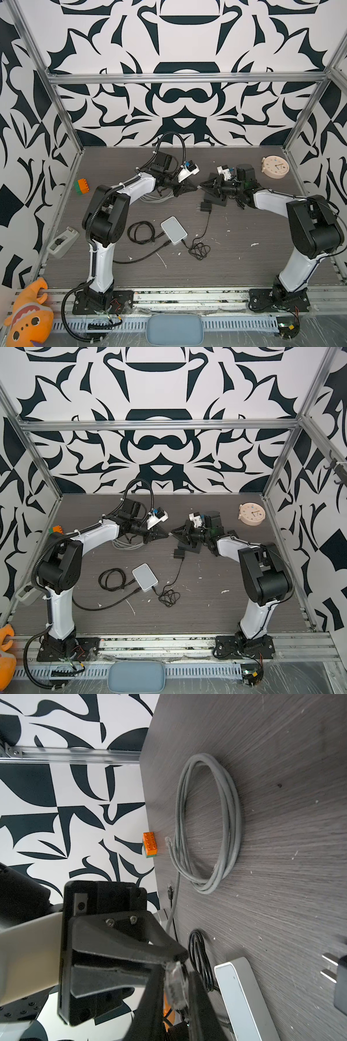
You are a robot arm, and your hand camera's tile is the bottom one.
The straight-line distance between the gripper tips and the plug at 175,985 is 1.5 centimeters.
